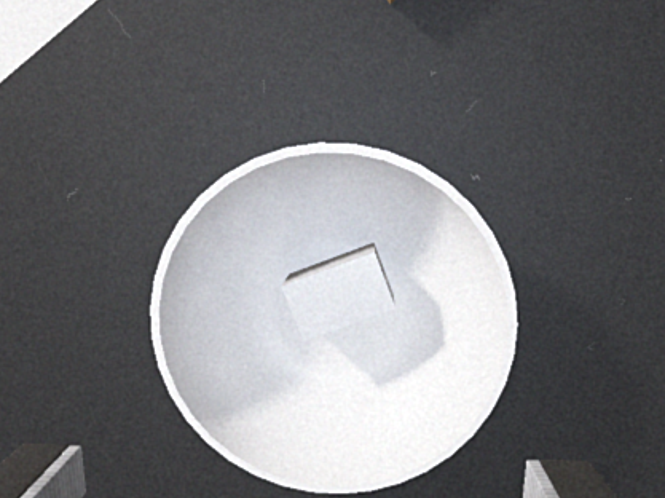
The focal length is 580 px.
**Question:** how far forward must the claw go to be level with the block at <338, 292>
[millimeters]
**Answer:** 118

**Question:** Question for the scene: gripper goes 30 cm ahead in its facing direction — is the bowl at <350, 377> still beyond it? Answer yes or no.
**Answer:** no

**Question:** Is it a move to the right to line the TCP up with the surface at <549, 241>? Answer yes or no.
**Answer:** yes

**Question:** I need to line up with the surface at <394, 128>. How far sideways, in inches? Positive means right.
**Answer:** 1.0

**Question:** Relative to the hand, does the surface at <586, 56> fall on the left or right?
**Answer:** right

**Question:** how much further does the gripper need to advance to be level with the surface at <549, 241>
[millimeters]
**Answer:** 143

